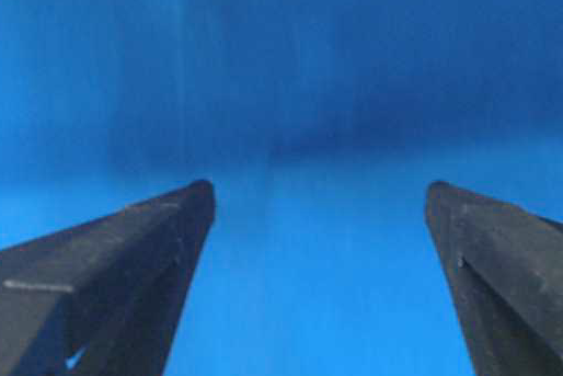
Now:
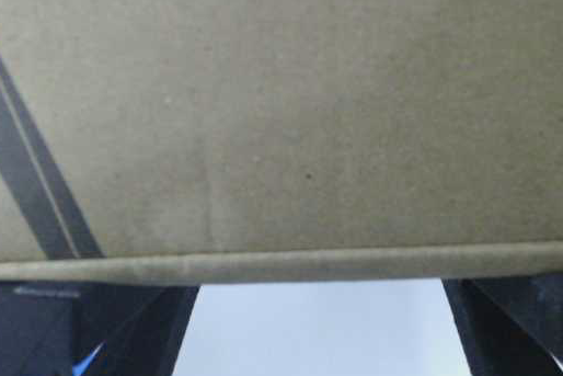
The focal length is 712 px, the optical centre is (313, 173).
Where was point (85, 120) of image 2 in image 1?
out of view
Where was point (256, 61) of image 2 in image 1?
out of view
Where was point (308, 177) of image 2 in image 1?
out of view
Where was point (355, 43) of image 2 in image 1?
out of view
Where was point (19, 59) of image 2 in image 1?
out of view
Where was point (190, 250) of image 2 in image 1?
out of view
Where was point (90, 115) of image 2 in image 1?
out of view
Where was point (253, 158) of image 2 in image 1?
out of view
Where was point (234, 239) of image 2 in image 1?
out of view
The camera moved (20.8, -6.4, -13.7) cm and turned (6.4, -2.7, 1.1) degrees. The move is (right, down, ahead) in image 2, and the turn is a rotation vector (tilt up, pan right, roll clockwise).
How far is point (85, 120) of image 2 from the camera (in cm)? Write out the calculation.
Match in image 1: out of view, so can't triangulate
Depth by eye ≈ 9.4 cm
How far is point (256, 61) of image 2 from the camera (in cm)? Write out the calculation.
Match in image 1: out of view, so can't triangulate
Depth by eye ≈ 9.0 cm
